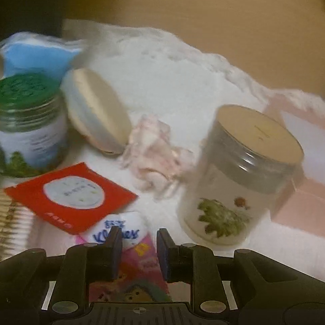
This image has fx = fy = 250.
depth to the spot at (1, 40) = 22.3 centimetres.
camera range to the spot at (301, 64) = 39.4 centimetres.
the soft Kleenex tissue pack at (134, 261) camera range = 14.8 centimetres.
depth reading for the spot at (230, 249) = 20.6 centimetres.
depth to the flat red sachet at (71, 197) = 17.6 centimetres.
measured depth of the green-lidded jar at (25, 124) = 17.2 centimetres.
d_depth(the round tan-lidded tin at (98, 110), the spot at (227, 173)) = 5.1 centimetres.
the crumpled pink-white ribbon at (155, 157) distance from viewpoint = 21.6 centimetres.
